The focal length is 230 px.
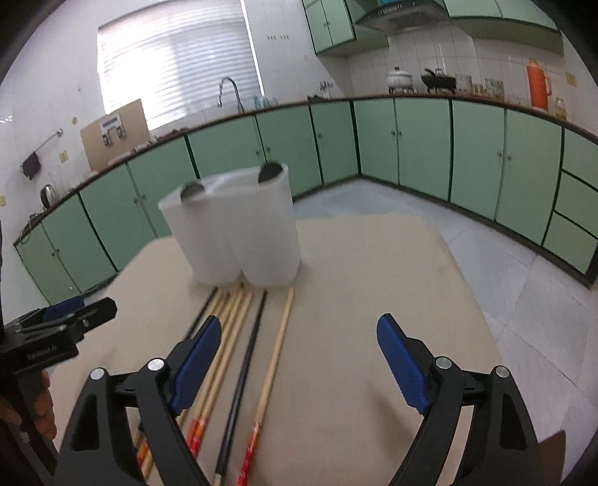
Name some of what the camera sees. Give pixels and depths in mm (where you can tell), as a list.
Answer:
- chopsticks [232,338]: 204 mm
- tap [237,92]: 1513 mm
- orange flask [538,87]

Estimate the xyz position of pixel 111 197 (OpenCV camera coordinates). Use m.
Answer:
(-1.226, -0.374, 1.094)

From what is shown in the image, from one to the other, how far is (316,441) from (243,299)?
0.171 m

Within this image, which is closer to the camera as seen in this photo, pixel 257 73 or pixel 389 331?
pixel 389 331

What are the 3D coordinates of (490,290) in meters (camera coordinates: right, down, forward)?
(0.816, 0.150, 0.719)

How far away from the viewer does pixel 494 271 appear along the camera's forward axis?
786 millimetres

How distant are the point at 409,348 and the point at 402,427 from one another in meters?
0.090

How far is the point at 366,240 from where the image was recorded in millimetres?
302

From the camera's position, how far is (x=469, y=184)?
1065 millimetres

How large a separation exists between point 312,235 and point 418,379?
0.283m

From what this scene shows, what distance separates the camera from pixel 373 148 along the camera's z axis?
1.690 metres

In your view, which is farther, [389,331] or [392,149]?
[392,149]

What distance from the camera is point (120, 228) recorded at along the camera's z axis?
1214mm

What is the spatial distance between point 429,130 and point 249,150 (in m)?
1.213

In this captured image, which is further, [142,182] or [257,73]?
[257,73]

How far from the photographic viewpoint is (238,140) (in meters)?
1.349

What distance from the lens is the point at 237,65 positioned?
1491 mm

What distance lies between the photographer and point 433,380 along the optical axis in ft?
0.204
